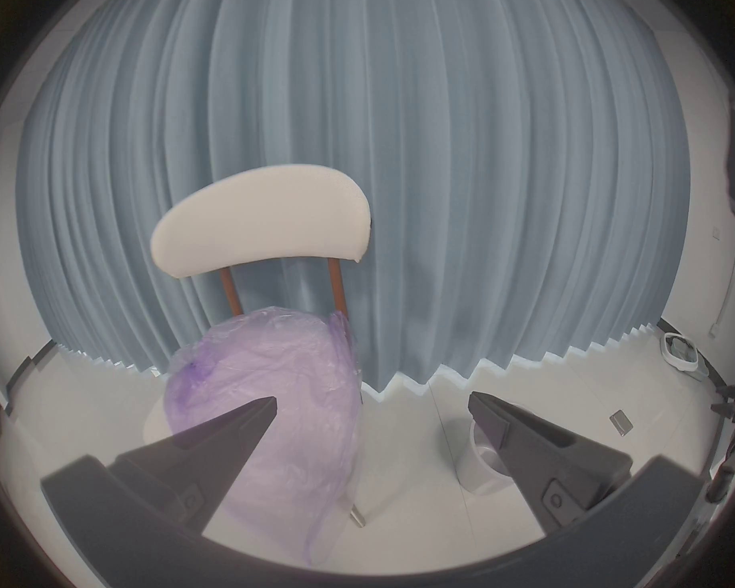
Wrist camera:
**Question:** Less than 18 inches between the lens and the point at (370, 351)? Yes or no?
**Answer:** No

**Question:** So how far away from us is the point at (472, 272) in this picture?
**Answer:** 24.6 inches

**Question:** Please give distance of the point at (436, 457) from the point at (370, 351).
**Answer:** 16.8 inches

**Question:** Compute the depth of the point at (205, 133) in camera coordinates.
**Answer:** 14.8 inches

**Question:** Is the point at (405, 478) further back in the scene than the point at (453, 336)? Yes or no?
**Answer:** No

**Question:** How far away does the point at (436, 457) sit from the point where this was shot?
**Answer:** 21.8 inches

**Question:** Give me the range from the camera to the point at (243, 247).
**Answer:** 15.2 inches

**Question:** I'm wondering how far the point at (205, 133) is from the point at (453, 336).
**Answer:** 40.9 inches

